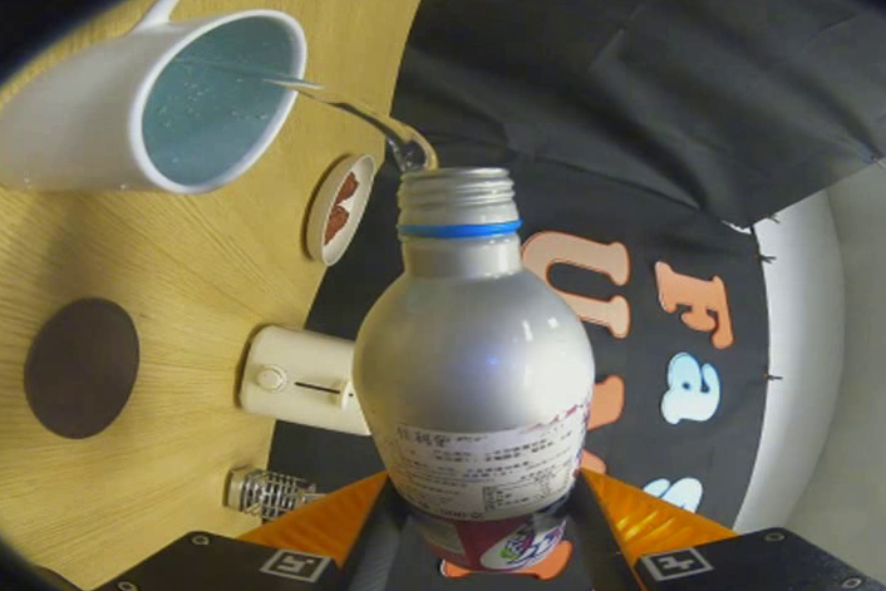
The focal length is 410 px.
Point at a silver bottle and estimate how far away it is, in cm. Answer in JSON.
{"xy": [473, 355], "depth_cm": 8.9}
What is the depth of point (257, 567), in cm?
6.7
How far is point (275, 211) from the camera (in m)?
0.387
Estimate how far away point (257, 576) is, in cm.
6.4
